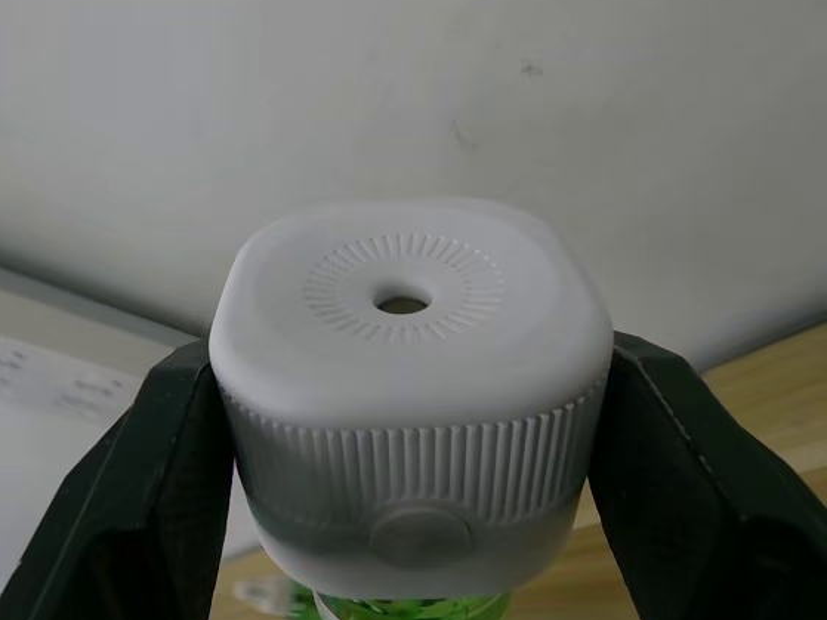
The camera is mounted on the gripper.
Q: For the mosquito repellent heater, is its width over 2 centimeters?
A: Yes.
